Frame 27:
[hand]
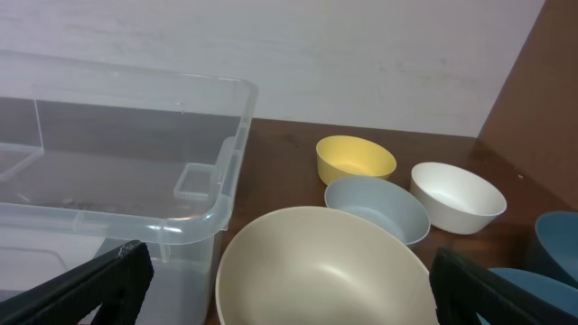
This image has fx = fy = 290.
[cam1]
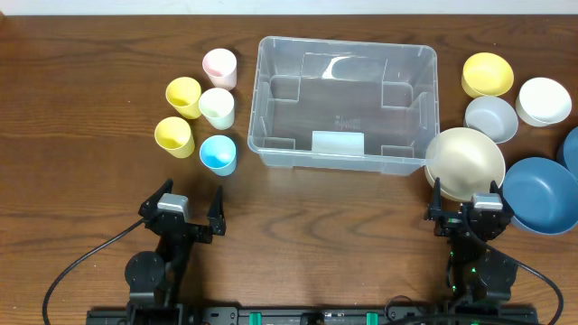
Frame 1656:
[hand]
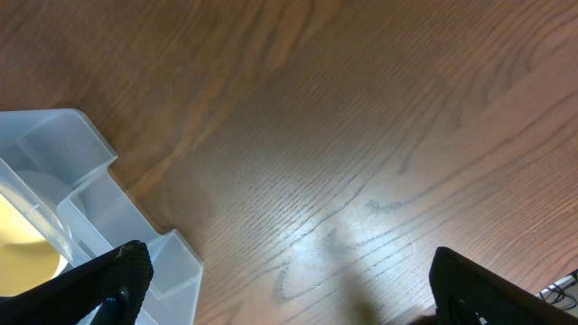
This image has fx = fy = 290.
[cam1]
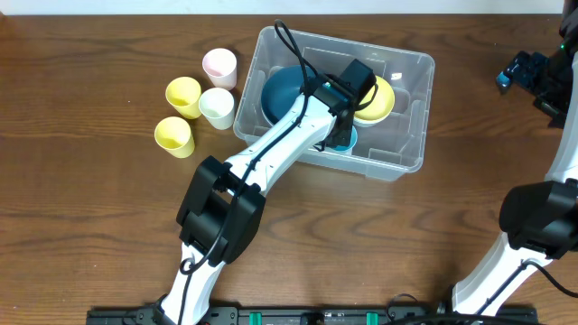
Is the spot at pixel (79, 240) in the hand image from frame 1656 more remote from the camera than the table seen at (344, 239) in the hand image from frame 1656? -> no
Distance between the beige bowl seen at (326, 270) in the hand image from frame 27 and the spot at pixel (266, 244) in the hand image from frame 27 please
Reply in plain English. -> I'd say 2.8 inches.
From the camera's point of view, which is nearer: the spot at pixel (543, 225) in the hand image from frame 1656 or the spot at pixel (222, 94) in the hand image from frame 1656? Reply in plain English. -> I'd say the spot at pixel (222, 94) in the hand image from frame 1656.
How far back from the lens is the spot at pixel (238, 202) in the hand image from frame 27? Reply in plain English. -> It's roughly 15.0 inches from the lens.
